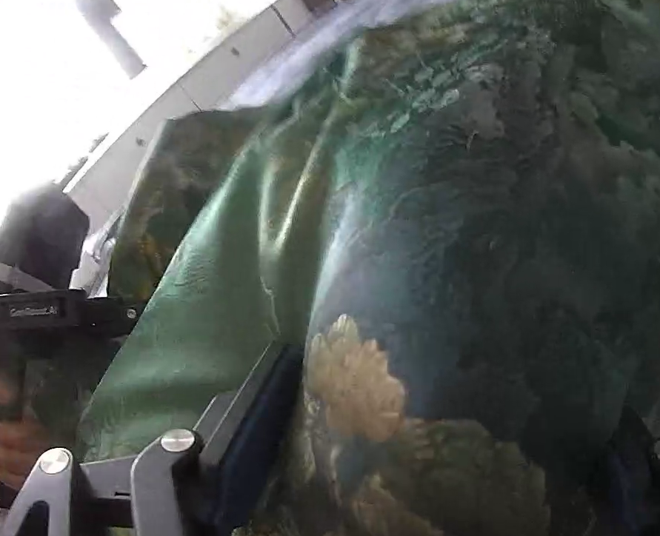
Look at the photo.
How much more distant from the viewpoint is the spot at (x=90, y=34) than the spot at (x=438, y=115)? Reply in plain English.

227.1 centimetres, approximately.

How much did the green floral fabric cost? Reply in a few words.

Can't tell from the photo.

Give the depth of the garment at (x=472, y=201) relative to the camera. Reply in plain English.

It's 7.2 centimetres away.

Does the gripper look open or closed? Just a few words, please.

It looks open.

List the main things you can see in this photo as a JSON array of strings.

["green floral fabric", "black gripper parts with silver screws", "pale panelled surface in the background"]

